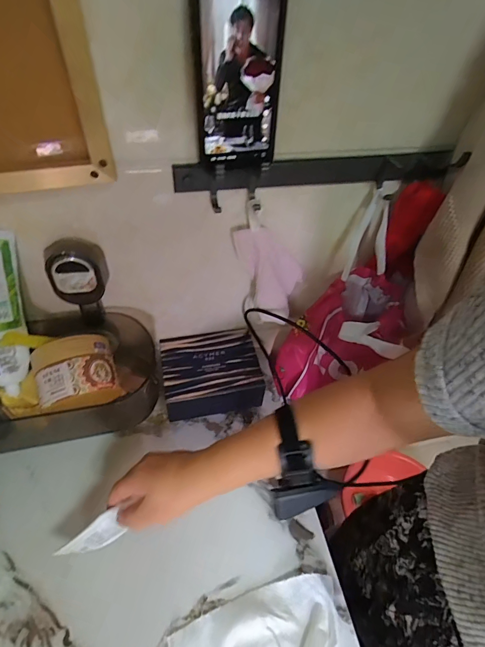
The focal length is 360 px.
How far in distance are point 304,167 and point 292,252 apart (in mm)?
120

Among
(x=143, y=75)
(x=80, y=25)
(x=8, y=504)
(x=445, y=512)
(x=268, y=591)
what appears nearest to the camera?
(x=80, y=25)

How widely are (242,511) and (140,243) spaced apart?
37.1 cm

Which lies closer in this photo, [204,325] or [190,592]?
[190,592]

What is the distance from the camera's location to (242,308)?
0.569 m

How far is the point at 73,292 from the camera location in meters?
0.427

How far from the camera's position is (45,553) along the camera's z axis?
0.434 meters

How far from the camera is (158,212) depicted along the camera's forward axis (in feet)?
1.356

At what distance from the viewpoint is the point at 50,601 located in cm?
40.4

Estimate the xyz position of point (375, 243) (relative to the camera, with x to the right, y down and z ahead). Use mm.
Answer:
(187, -112, 501)

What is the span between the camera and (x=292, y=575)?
428 millimetres

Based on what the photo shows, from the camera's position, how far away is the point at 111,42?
0.969 feet

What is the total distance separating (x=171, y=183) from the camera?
1.256ft

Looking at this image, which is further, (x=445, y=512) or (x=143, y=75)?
(x=445, y=512)

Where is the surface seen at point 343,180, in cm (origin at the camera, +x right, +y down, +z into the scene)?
(12.2, -17.4, 43.3)

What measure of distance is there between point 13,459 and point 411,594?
0.520 m

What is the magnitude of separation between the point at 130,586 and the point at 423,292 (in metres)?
0.512

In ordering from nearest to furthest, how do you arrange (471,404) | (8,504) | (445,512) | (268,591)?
(471,404), (445,512), (268,591), (8,504)

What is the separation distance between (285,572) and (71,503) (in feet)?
0.951

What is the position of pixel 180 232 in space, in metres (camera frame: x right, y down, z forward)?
(-0.077, -0.113, 0.444)

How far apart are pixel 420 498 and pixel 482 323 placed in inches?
11.93

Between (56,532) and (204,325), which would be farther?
(204,325)

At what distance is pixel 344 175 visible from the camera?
429 millimetres
